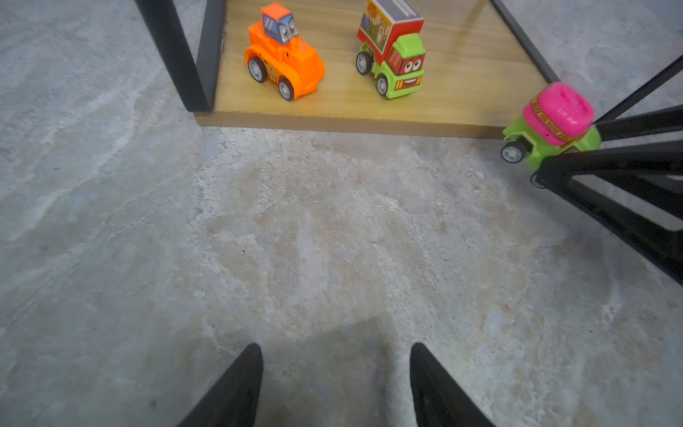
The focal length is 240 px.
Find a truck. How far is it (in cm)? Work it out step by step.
Pixel: (390, 57)
Edge pixels: (360, 49), (424, 49)
Size in pixels = 424 - 360 = 64 px
Real size ≈ 4.4 cm
Depth = focal length · real size / size in pixels = 240 · 4.4 / 64 = 16.5 cm
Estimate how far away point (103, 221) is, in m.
0.113
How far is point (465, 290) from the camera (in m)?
0.128
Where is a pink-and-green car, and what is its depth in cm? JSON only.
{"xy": [553, 128], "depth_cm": 12.8}
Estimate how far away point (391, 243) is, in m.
0.133
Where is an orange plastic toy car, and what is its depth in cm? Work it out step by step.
Pixel: (281, 58)
Edge pixels: (250, 73), (302, 39)
Size in pixels = √((302 - 250)² + (73 - 39)²) = 62 px
Real size ≈ 3.7 cm
Depth = focal length · real size / size in pixels = 240 · 3.7 / 62 = 14.3 cm
